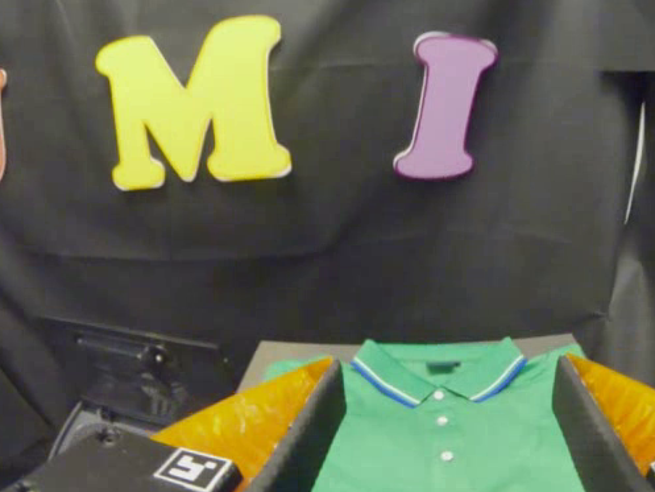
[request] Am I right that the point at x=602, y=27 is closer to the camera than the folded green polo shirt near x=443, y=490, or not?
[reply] no
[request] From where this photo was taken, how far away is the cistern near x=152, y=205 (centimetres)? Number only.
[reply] can't see any cistern
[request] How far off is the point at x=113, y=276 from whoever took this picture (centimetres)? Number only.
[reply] 86
